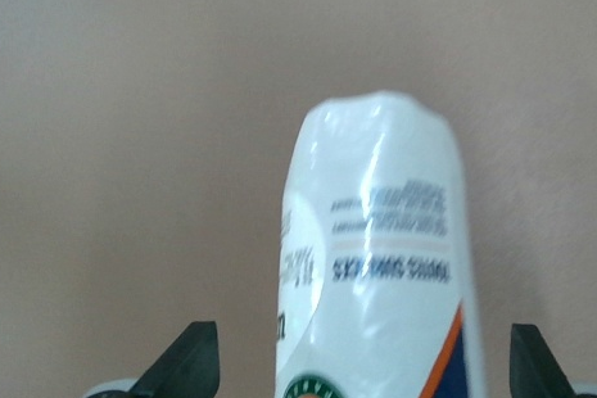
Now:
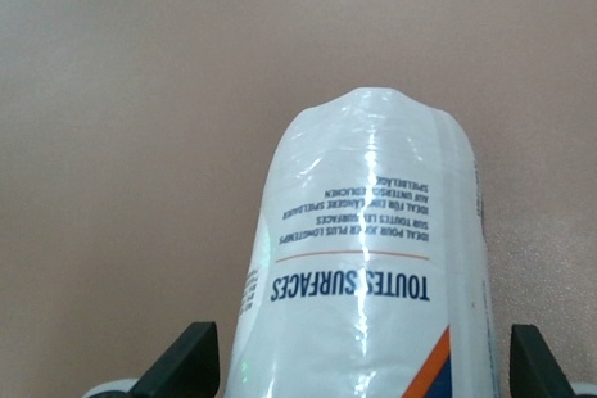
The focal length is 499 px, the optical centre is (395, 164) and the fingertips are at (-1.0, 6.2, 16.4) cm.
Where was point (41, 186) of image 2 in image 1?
[36, 167]
